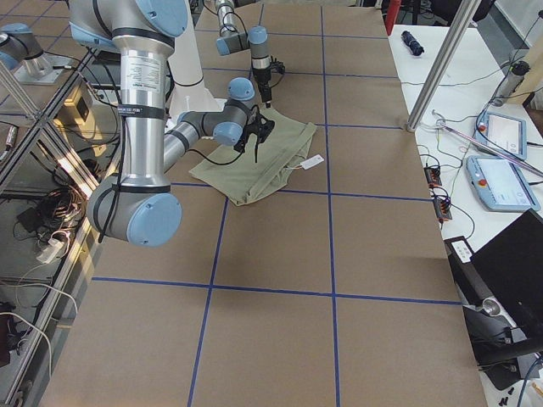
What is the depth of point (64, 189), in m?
2.037
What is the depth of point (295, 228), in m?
1.146
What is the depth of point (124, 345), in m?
0.920
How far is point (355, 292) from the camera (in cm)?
100.9
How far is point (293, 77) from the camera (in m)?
1.684
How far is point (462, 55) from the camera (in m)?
1.987
